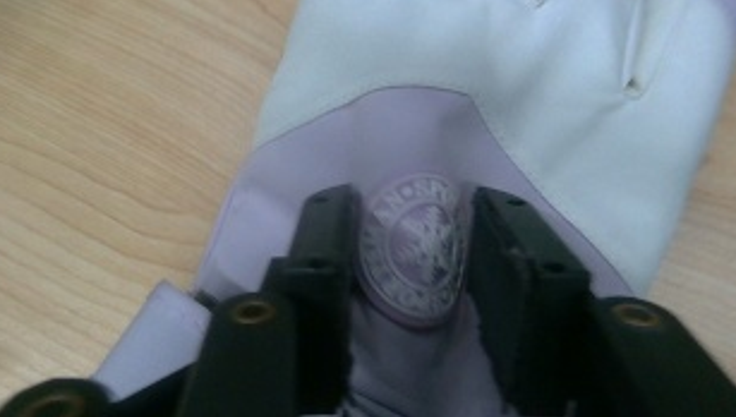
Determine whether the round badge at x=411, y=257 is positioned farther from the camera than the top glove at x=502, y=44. no
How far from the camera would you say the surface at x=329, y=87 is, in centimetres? 14.5 centimetres
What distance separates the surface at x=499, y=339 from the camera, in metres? 0.084 metres
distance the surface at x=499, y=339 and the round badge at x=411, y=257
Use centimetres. 2.6 centimetres
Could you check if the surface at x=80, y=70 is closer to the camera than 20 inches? yes
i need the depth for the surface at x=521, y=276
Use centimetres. 7.7 centimetres
